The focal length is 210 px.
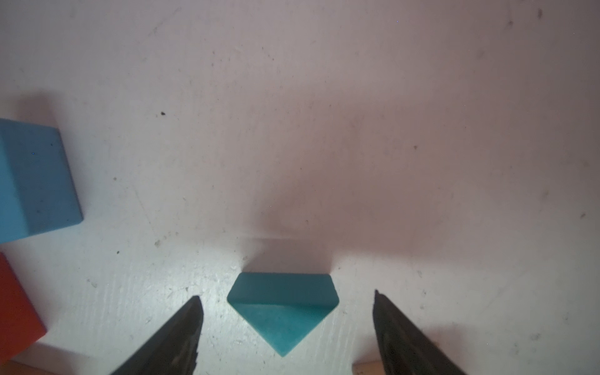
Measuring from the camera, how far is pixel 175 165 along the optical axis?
128 mm

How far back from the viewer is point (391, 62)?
124mm

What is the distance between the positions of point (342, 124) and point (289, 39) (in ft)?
0.182

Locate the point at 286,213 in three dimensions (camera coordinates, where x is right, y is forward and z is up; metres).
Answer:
(-0.003, 0.129, -0.015)

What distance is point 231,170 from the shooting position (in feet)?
0.419

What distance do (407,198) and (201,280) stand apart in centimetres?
13.9

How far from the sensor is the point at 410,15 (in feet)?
0.400

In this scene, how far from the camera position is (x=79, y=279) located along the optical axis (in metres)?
0.135

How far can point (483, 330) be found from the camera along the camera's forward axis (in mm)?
138

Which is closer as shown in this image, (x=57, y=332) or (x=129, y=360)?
(x=129, y=360)

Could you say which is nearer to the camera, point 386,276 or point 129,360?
point 129,360

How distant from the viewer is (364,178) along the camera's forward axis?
128 mm

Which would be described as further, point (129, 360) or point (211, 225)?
point (211, 225)

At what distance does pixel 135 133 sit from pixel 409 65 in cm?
16.8

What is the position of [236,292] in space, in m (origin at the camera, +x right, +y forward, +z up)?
(-0.029, 0.112, -0.052)

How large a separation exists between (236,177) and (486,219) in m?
0.157

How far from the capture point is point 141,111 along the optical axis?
12.7 cm
